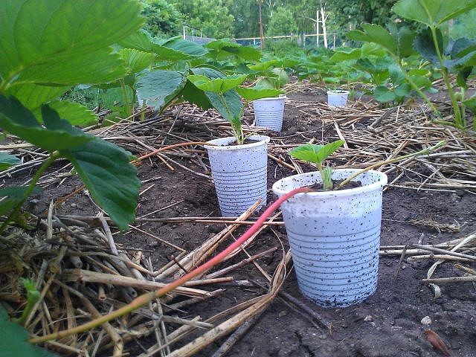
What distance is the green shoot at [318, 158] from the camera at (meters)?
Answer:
It's about 0.498 meters away.
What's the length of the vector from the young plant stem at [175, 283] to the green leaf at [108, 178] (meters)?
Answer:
0.086 meters
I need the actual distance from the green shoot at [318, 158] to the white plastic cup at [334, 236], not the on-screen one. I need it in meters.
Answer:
I get 0.061 meters.
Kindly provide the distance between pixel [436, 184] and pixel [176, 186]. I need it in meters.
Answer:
Approximately 0.272 meters.
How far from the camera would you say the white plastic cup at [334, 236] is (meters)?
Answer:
0.474 meters, roughly.
